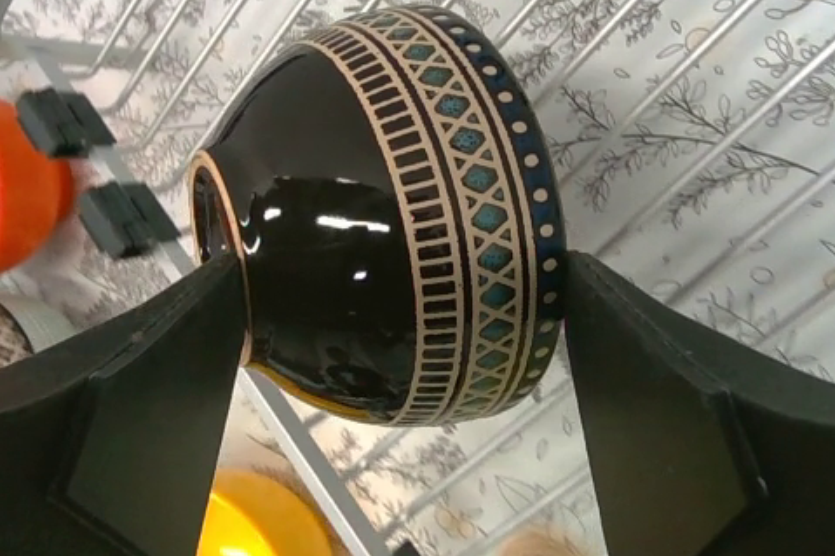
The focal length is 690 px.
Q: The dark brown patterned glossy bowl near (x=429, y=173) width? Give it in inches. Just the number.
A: 2.6
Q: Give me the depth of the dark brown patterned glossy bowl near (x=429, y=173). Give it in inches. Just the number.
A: 5.3
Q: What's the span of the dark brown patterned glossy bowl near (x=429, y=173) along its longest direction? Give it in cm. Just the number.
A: 9.5
